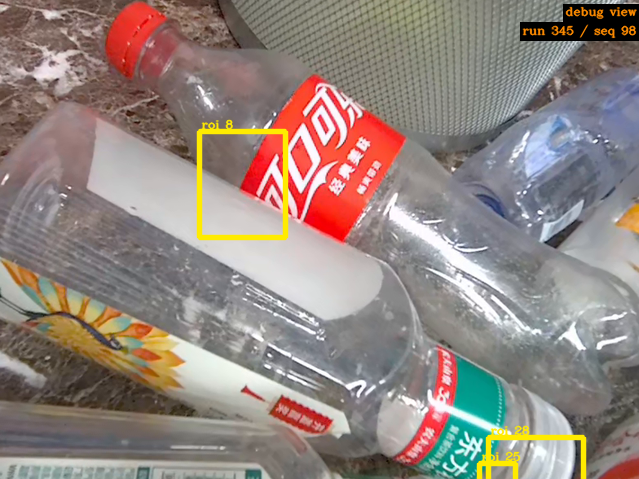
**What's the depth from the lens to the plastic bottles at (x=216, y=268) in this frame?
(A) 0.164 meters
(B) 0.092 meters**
A

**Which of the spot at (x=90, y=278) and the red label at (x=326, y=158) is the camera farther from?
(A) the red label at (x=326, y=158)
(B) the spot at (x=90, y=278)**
A

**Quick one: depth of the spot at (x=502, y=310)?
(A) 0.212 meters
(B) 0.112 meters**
A

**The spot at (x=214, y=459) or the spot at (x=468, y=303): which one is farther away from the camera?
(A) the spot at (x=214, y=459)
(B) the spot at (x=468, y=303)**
B

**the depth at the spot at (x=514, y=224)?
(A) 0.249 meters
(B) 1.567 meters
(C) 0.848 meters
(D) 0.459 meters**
A

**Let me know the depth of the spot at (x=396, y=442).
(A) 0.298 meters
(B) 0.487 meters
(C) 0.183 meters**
C

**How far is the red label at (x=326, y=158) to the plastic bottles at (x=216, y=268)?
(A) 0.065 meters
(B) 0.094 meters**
A

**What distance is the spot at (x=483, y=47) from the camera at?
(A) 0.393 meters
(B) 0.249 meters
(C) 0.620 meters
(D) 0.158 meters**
B

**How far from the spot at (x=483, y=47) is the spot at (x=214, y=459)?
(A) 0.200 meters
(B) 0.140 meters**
A

